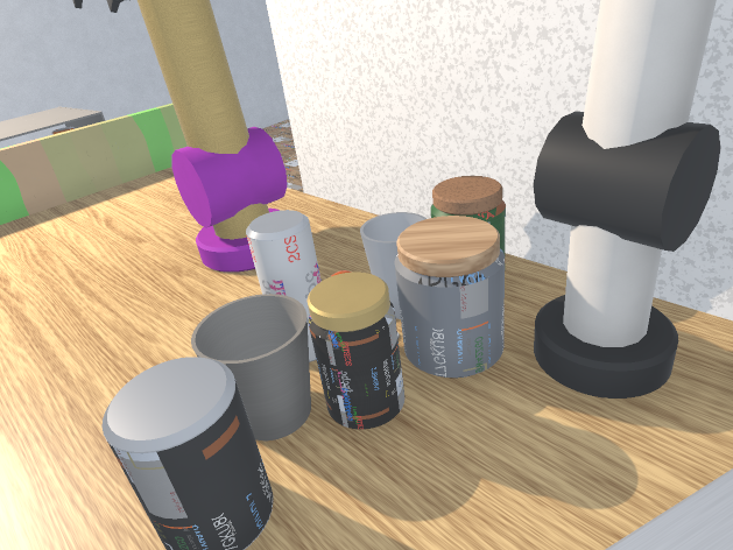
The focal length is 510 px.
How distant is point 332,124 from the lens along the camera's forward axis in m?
1.173

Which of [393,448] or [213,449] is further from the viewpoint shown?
[393,448]

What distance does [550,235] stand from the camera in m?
0.883

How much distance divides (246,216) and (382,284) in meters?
0.325

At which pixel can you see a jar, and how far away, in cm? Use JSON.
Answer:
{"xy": [357, 348], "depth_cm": 35.0}

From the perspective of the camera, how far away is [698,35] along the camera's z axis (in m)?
0.289

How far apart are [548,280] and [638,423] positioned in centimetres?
20.0

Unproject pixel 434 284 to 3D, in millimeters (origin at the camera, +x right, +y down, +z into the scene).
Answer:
(50, 7, 384)

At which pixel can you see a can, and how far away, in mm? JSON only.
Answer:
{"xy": [191, 456], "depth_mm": 271}

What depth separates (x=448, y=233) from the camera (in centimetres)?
41.1

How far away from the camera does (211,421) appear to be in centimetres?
27.4

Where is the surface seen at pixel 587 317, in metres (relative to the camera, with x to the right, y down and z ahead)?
(0.166, 0.032, 0.386)

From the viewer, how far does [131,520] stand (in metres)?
0.352

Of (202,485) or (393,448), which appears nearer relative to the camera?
(202,485)

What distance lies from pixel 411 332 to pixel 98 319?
0.381m

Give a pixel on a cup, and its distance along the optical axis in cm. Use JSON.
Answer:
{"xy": [269, 374], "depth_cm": 35.6}

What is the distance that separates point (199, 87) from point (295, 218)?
246mm

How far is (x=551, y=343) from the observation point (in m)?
0.403

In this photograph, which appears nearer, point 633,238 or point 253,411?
point 633,238

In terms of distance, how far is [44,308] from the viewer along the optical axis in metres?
0.628
